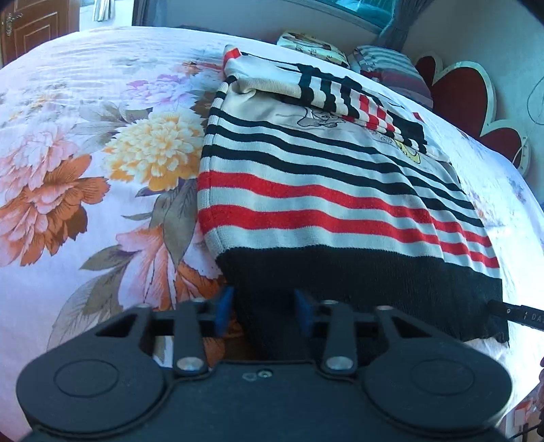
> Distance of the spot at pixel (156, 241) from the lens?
around 15.8 cm
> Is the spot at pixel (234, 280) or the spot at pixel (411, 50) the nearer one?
the spot at pixel (234, 280)
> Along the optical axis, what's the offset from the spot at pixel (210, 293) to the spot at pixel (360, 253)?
around 4.5 cm
